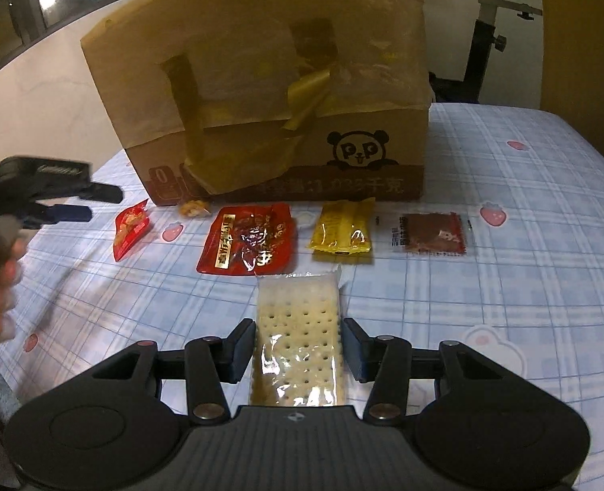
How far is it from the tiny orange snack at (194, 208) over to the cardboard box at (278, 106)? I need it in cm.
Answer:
13.4 cm
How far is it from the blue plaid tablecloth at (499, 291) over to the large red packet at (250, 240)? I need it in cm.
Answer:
18.4 cm
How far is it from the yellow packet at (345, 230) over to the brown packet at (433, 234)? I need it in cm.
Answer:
6.6 cm
